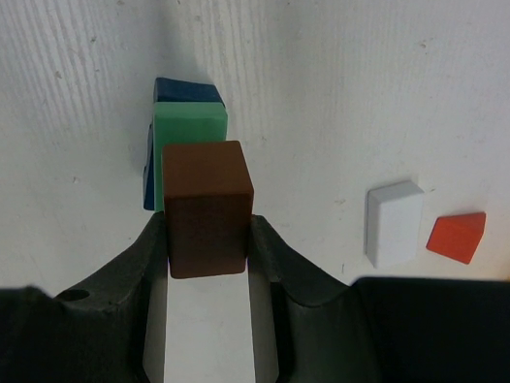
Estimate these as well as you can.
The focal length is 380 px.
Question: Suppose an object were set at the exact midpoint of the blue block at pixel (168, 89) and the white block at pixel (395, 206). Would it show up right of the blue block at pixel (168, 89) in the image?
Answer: yes

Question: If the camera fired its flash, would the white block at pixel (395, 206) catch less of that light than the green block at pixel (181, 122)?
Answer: yes

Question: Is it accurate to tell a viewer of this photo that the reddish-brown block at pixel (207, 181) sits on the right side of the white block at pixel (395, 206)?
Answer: no

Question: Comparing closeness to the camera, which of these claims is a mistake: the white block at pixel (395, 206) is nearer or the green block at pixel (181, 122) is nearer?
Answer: the white block is nearer

